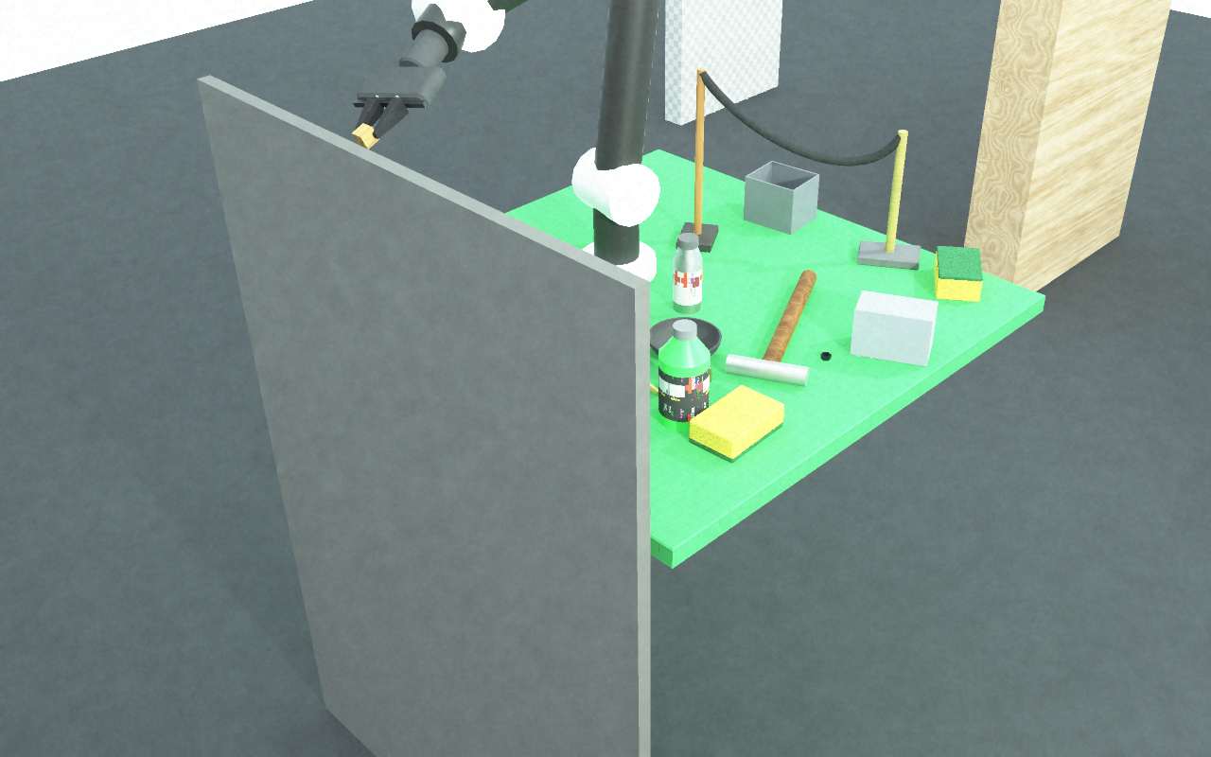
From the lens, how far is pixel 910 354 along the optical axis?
1728 millimetres

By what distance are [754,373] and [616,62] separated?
1.568 ft

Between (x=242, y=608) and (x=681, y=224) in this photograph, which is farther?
(x=242, y=608)

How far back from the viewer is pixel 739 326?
183.1cm

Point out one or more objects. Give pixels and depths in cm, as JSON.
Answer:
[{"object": "bin", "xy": [781, 197], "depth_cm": 205.0}]

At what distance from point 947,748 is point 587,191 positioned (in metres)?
1.185

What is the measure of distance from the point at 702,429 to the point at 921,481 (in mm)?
1450

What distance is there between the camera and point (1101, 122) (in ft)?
11.323

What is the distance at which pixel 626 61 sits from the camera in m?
1.764

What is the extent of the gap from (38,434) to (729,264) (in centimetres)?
196.4

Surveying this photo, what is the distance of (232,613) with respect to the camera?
2.561 m

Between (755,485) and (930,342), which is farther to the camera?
(930,342)

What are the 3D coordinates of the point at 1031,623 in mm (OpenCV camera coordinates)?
(841, 483, 2492)

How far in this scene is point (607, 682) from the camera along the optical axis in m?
1.521

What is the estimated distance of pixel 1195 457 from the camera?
9.608 ft

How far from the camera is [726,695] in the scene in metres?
2.350

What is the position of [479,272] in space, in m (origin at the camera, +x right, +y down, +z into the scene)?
(-0.137, -0.114, 1.366)

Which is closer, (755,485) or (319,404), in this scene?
(755,485)
